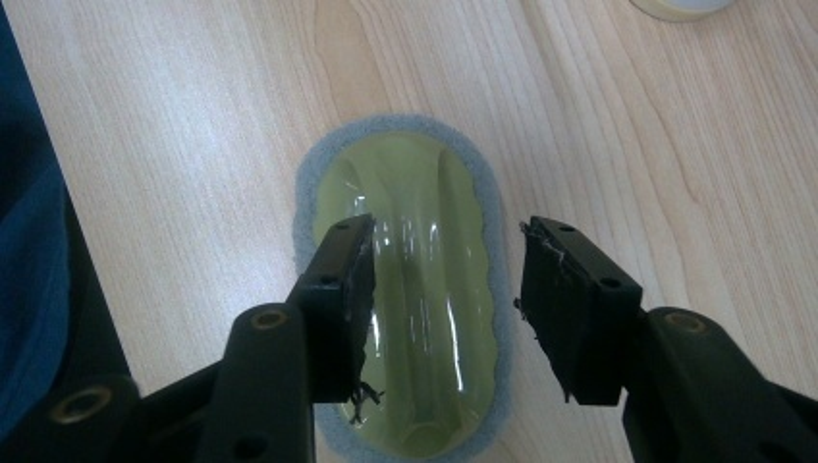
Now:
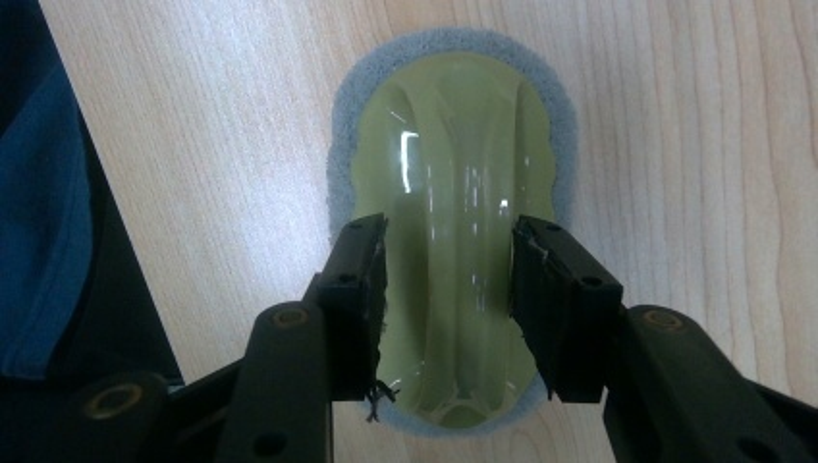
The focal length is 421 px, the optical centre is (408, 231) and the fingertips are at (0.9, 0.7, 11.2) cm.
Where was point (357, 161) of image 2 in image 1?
[318, 223]
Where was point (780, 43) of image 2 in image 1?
[642, 110]
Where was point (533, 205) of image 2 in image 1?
[466, 247]
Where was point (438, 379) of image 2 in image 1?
[397, 404]
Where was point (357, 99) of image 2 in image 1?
[315, 174]
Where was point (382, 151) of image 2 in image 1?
[339, 213]
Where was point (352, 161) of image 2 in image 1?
[313, 224]
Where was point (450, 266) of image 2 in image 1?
[398, 299]
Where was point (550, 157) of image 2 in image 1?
[477, 207]
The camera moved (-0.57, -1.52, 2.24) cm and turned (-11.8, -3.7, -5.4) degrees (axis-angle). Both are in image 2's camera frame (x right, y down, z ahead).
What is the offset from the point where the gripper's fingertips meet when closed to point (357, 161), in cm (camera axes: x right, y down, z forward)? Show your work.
In image 1: (318, 223)
Lens distortion: small
Without the rotation = (318, 223) rotated by (11.8, 3.7, 5.4) degrees = (349, 128)
Parallax in y = 128 - 161 = -33 px
Pixels from centre = 128 - 231 = -103 px
Depth = (focal length · move down - pixels from centre · move ahead) / parallax = (421 · (-1.52) - (-103) · 2.24) / (-33) = (-639.92 - (-230.72)) / (-33) = -409.2 / (-33) = 12.4 cm
Right of the camera = (x - centre x) · depth / focal length = (357 - 408) · 12.4 / 421 = -1.5 cm
Down from the camera = (y - centre y) · depth / focal length = (161 - 231) · 12.4 / 421 = -2.1 cm
From the fingertips = (right, down, depth) - fingertips = (-1.5, -2.1, 12.4) - (0.9, 0.7, 11.2) = (-2.4, -2.8, 1.2) cm
Between the fingers? no
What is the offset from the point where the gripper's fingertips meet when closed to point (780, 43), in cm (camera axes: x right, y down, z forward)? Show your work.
In image 1: (642, 110)
Lens distortion: small
Without the rotation = (642, 110) rotated by (11.8, 3.7, 5.4) degrees = (717, 29)
Parallax in x = 717 - 780 = -63 px
Pixels from centre = 717 - 408 = 309 px
Depth = (focal length · move right - pixels from centre · move ahead) / parallax = (421 · (-0.57) - 309 · 2.24) / (-63) = (-239.97 - 692.16) / (-63) = -932.13 / (-63) = 14.8 cm
Right of the camera ≈ 13.2 cm
Down from the camera ≈ -6.7 cm
From the fingertips = (right, down, depth) - fingertips = (13.2, -6.7, 14.8) - (0.9, 0.7, 11.2) = (12.3, -7.4, 3.6) cm
Between the fingers? no
